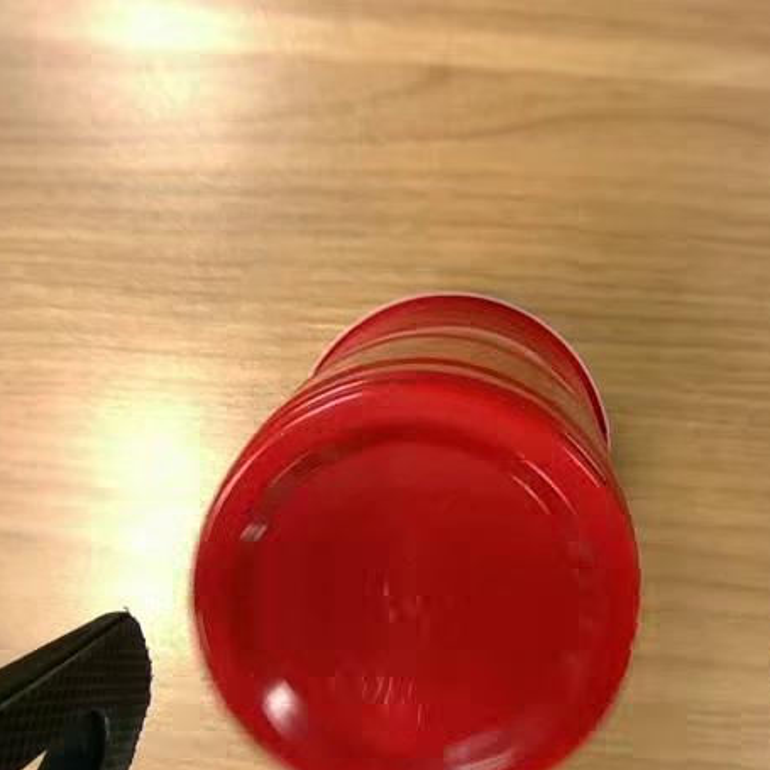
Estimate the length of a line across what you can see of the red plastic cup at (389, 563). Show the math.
Actual size ≈ 6.2 cm
Edges: (195, 610), (625, 506)
Size in pixels = √((625 − 195)² + (610 − 506)²) = 442 px
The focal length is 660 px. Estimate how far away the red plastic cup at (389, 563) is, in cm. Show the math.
Distance from the camera = focal length × actual size ÷ size in pixels = 660 × 6.2 ÷ 442 = 9.3 cm
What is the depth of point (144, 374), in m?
0.20
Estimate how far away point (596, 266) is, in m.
0.19
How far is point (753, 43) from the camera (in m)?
0.19
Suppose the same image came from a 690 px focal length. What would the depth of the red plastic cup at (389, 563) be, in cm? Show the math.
Distance from the camera = focal length × actual size ÷ size in pixels = 690 × 6.2 ÷ 442 = 9.7 cm
